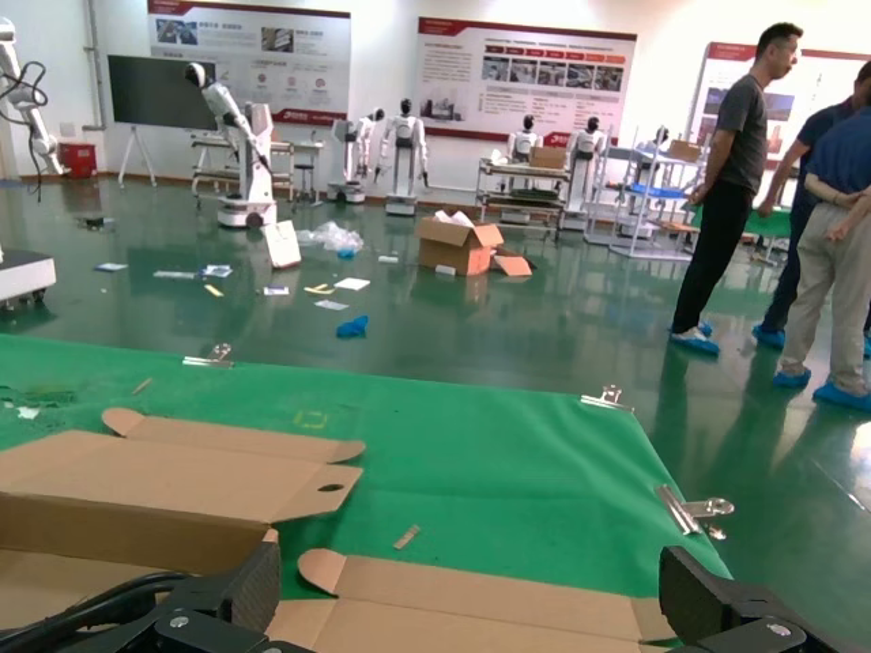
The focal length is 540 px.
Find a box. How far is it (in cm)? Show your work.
Location: (460, 248)
Endpoints: (421, 243), (491, 251)
Apparent size = √((491 - 421)² + (251 - 243)²) = 70 px
Real size ≈ 59.0 cm
Distance from the camera = focal length × real size / apparent size = 540 × 59.0 / 70 = 455.1 cm
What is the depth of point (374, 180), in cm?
650.7
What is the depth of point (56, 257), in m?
3.829
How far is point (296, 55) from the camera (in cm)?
609.0
